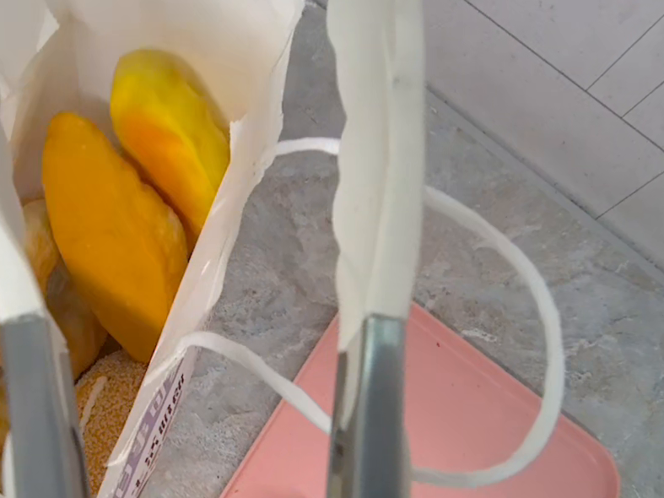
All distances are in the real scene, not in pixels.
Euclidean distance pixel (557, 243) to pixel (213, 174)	16.3 in.
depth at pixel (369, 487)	2.7 in.
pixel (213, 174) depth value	11.0 in.
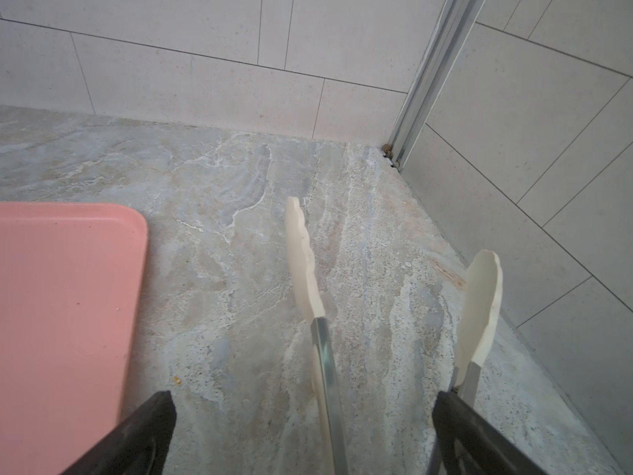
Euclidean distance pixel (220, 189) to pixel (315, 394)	8.3 in.
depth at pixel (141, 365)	5.9 in.
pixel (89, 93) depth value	13.4 in.
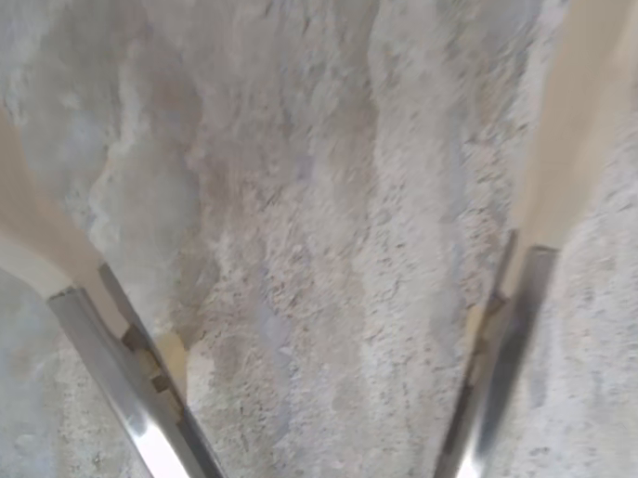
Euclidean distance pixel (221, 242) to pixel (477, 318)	2.8 in.
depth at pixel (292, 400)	6.7 in.
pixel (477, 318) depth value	6.7 in.
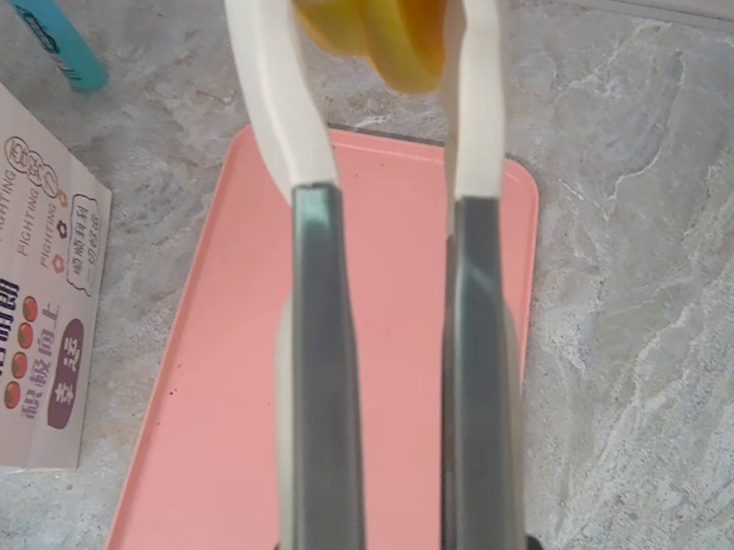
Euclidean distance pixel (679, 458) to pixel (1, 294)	18.4 in.
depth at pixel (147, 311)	19.5 in.
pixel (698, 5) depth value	22.2 in.
